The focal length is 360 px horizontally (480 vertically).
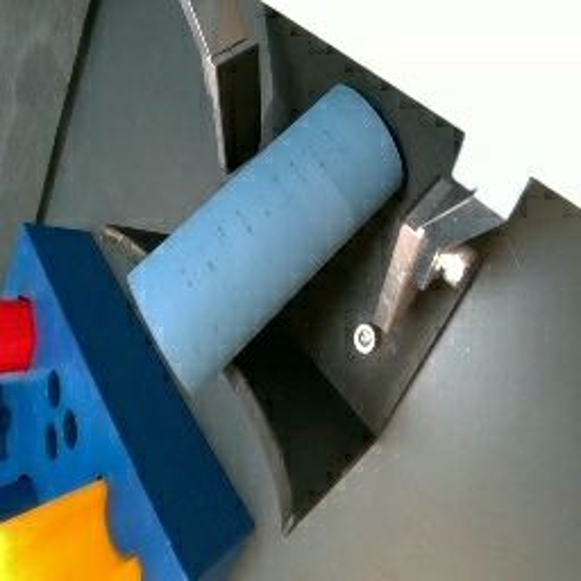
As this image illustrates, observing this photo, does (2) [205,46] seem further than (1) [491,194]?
Yes

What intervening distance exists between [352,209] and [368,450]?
87mm

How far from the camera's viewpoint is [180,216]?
23.8 cm

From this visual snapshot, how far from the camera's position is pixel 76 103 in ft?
1.03

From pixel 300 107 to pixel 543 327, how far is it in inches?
4.98

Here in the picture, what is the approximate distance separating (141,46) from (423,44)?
0.837 ft

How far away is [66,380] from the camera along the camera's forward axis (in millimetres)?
222

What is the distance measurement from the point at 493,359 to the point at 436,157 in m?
0.06

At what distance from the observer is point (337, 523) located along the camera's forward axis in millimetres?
174

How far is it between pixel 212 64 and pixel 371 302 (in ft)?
0.32

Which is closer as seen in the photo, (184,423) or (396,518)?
(396,518)

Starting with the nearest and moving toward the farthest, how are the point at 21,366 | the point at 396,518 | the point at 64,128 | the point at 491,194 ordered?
the point at 491,194
the point at 396,518
the point at 21,366
the point at 64,128

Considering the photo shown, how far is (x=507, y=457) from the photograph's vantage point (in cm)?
13.6

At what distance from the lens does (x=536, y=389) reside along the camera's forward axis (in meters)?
0.13

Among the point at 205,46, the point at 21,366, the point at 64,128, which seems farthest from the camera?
the point at 64,128

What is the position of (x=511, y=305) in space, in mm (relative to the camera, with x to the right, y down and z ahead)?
(88, 3, 135)

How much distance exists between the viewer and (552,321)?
12.8cm

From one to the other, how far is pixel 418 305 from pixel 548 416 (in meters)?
0.05

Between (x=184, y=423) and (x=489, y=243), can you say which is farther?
(x=184, y=423)

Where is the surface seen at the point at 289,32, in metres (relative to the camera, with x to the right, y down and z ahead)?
(0.003, -0.086, 0.155)

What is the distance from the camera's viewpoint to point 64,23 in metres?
0.29

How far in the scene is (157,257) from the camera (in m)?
0.12

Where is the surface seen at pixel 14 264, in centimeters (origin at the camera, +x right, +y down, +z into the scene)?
(-20.4, -1.6, 26.7)
